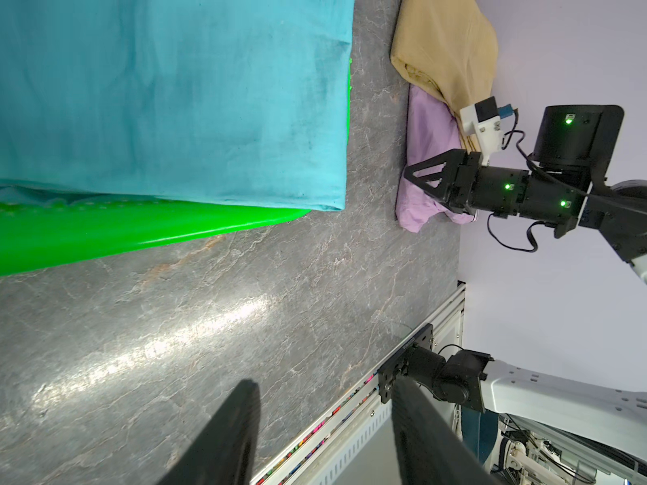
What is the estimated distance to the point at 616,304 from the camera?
538 mm

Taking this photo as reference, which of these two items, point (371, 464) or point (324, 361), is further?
point (371, 464)

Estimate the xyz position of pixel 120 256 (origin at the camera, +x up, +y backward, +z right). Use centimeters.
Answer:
(-1.0, -19.8, -15.0)

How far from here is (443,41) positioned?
1.335 ft

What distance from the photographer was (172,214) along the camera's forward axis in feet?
0.440

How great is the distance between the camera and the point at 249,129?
0.136m

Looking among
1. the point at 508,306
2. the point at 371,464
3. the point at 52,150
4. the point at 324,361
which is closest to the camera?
the point at 52,150

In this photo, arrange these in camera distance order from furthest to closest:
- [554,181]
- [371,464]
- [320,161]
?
1. [371,464]
2. [554,181]
3. [320,161]

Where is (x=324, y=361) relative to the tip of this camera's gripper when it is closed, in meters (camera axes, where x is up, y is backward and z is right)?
(-0.104, -0.281, 0.002)

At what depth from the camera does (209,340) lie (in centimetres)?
25.5

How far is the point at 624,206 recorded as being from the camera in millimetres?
260

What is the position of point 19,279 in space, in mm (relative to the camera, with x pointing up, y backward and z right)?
(-21, -164, -187)

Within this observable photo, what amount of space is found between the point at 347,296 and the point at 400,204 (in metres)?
0.169

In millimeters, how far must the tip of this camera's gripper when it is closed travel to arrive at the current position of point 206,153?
111

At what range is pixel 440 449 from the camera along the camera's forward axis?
2.48 inches

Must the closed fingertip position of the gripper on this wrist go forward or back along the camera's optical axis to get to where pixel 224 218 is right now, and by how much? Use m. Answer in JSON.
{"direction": "forward", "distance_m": 0.053}

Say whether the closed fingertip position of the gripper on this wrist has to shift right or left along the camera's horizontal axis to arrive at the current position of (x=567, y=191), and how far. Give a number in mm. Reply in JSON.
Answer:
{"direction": "right", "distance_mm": 262}

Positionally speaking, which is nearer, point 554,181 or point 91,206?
point 91,206

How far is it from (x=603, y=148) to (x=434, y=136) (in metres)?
0.215

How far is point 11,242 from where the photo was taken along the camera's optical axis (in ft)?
0.326

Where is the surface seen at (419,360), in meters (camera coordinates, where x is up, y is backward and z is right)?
(-0.208, -0.518, 0.181)

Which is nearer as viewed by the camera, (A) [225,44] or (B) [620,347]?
(A) [225,44]

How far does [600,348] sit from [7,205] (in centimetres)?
86.6

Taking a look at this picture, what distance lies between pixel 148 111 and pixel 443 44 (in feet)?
1.474

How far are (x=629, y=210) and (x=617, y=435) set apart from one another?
25.8cm

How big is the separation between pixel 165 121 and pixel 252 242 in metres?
0.160

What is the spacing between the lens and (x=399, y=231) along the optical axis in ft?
1.551
